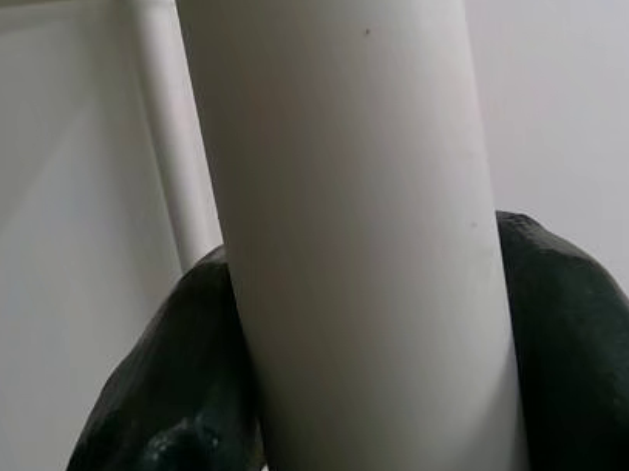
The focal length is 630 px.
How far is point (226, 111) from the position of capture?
6.3 centimetres

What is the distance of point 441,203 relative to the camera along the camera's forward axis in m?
0.062

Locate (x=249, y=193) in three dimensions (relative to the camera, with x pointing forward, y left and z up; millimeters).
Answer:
(64, 6, 4)

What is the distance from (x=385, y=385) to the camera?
0.207ft

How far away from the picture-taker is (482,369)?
0.064 m

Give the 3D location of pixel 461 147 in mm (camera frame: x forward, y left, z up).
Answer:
(63, -15, 9)

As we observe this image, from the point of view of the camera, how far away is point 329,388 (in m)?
0.065

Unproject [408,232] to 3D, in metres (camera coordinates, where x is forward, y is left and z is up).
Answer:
(0.061, -0.009, 0.000)

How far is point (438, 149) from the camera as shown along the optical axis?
0.061 metres

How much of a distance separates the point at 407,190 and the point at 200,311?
0.026 m

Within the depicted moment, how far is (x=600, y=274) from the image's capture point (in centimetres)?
6.8

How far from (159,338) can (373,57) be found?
0.036 meters

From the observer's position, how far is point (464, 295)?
0.206 ft

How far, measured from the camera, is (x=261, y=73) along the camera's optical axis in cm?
5.9

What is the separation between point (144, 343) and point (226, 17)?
1.36 inches

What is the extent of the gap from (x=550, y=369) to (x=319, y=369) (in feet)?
0.075

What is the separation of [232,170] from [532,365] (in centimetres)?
3.7
